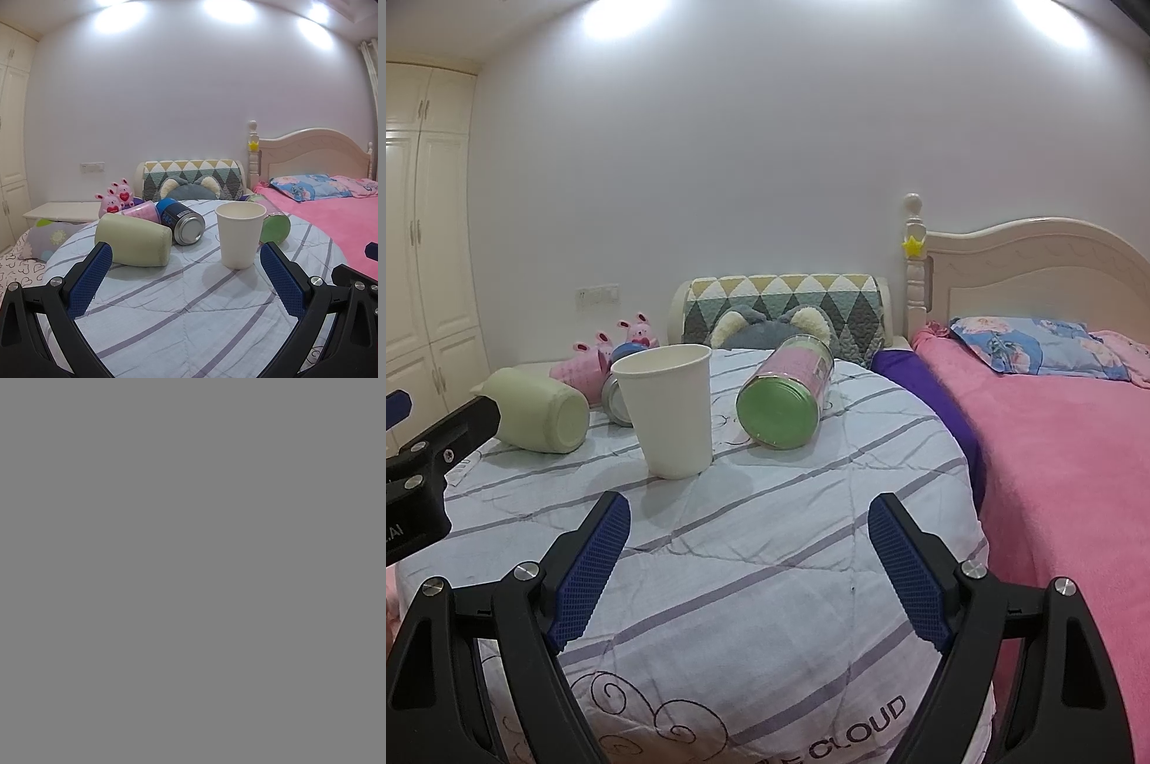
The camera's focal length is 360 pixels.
the depth at the point at (x=859, y=481), in centimetres?
Answer: I'd say 23.8 cm.
What's the depth of the green-bottomed jar at (x=787, y=400) in this frame, in centimetres?
Answer: Looks like 27.8 cm.
If you stretched a string from the green-bottomed jar at (x=787, y=400) straight to the point at (x=771, y=147), how long would it be, in centimetres?
Answer: Around 123.6 cm.
Is the point at (x=799, y=278) in excess of 50 cm from the lens?
Answer: yes
Please report the distance between the lens and the point at (x=771, y=147). Use centimetres.
Answer: That's 114.1 cm.
Estimate the true distance between the point at (x=859, y=481) and the point at (x=452, y=331). Use centimetres.
Answer: About 219.4 cm, straight-line.
